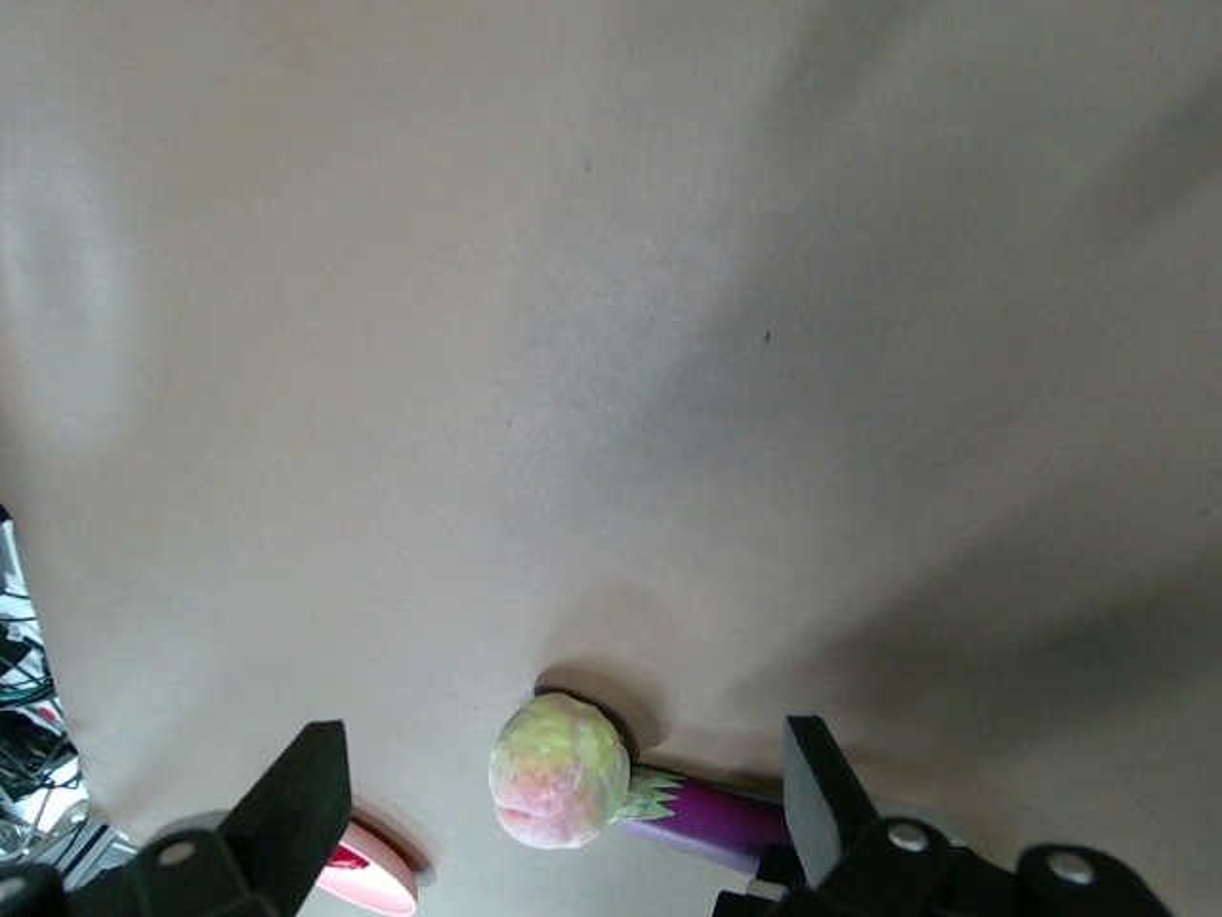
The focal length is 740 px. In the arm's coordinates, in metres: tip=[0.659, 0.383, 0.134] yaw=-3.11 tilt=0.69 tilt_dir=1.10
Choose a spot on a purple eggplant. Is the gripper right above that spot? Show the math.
Purple eggplant: at (711, 814)
Going straight down, the gripper lands at: (719, 400)
Error right in the picture ≈ 0.023 m
Error up in the picture ≈ -0.257 m
Picture right, in the arm's axes = (cos(yaw), sin(yaw)) = (cos(-3.11), sin(-3.11)) = (-1.000, -0.032)
Picture up, in the arm's axes = (-sin(yaw), cos(yaw)) = (0.032, -1.000)
Move = error right · picture right + error up · picture up = 0.023 · (-1.000, -0.032) + (-0.257) · (0.032, -1.000) = (-0.031, 0.256) m
Goal = tip + move = (0.659, 0.383) + (-0.031, 0.256) = (0.628, 0.639) m
Distance to move = √((-0.031)² + 0.256²) = 0.258 m
Lined up (within 0.02 m)? 0.258 ≥ 0.02, so no
